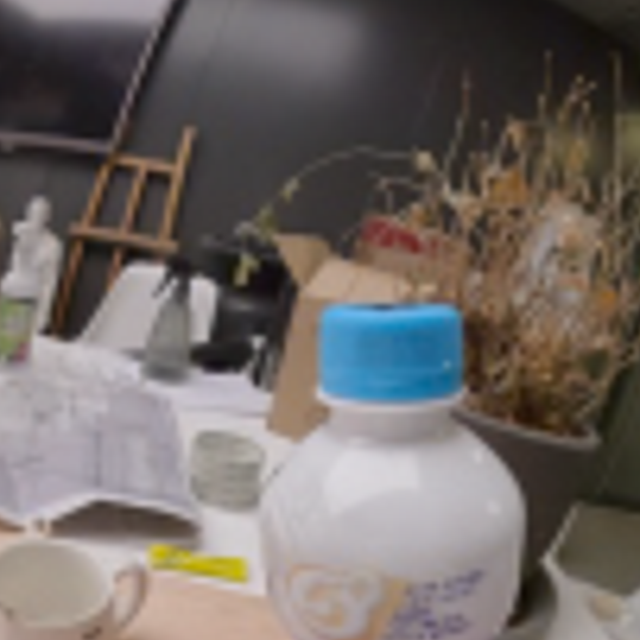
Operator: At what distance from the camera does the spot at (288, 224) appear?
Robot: It's 247.7 centimetres away.
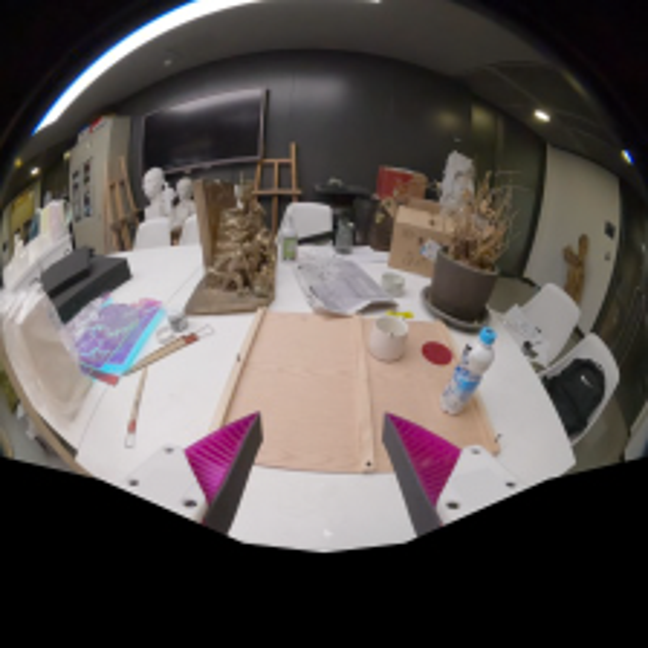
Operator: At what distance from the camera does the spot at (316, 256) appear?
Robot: It's 110.0 centimetres away.
